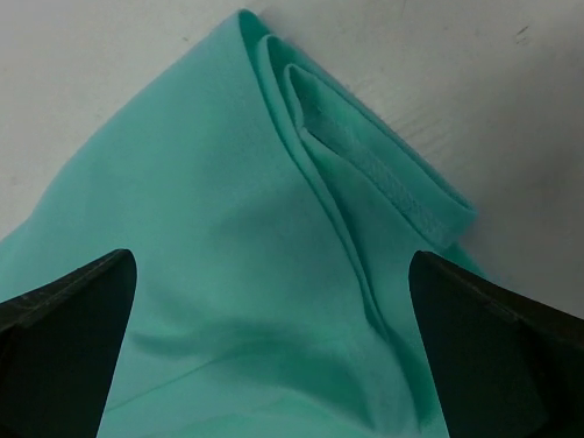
Depth of the shirt seen at (204, 211) from the viewer? Measure in inches. Just the number. 7.9
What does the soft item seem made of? thin woven or knit fabric
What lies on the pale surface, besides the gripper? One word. cloth
Estimate the camera's range to the point at (209, 163). Measure in inches. Just the number. 7.7
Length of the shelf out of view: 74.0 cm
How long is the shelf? The shelf is 74.0 cm long.
How far does the point at (236, 111) lie from the point of view of this shot? Measure in inches. Just the number. 7.4
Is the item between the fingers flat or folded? folded, with some creases
